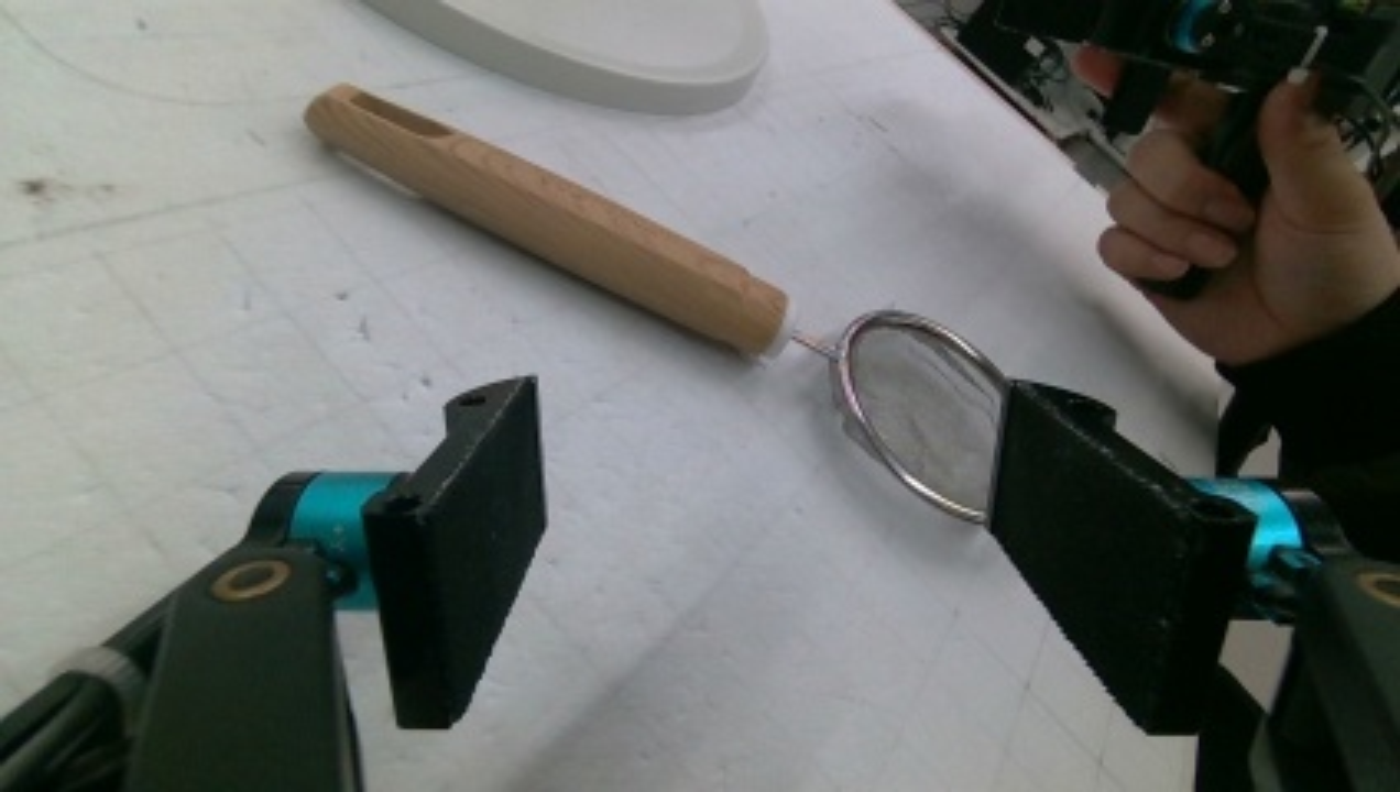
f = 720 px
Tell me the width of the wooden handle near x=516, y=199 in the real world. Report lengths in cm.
About 1.9 cm

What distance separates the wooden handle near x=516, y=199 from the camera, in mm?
About 168 mm

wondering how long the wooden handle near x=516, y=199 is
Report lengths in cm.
About 12.1 cm

